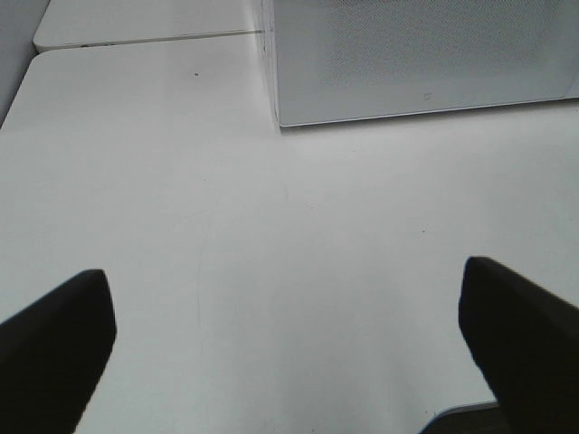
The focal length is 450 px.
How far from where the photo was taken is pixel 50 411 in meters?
0.09

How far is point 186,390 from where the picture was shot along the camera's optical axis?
35.2 centimetres

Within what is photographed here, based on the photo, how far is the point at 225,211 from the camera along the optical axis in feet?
1.54

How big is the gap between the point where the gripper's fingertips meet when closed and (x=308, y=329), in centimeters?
27.4

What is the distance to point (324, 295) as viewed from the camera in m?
0.40

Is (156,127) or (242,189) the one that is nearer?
(242,189)

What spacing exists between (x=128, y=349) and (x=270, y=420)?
0.436 ft

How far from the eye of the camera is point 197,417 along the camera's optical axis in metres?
0.34

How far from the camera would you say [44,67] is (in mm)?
656

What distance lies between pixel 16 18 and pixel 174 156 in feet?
1.18

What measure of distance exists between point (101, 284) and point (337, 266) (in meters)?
0.32

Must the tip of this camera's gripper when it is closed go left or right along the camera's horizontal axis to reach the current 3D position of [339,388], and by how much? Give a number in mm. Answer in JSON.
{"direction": "right", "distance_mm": 41}

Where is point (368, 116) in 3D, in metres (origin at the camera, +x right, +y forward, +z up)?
(0.097, 0.535, 0.097)

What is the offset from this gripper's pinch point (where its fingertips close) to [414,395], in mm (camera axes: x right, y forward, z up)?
(98, 225, -121)

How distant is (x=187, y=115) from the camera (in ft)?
1.89

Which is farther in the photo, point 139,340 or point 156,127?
point 156,127

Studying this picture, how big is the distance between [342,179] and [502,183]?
0.17 metres

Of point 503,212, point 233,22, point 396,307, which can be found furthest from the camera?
point 233,22

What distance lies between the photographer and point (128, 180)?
503 millimetres

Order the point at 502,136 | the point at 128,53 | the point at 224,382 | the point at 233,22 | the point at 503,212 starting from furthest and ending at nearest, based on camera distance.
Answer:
the point at 233,22
the point at 128,53
the point at 502,136
the point at 503,212
the point at 224,382

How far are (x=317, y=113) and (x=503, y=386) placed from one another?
17.34 inches

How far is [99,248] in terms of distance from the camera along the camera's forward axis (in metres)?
0.44

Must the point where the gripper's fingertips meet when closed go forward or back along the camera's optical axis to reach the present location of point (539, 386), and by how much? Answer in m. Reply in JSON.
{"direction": "back", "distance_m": 0.031}

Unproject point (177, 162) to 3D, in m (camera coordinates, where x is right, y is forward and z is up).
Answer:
(-0.128, 0.521, 0.041)

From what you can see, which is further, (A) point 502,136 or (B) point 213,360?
(A) point 502,136

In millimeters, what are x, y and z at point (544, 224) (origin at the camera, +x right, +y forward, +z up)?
(255, 448, -27)

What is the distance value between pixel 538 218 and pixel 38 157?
1.825 feet
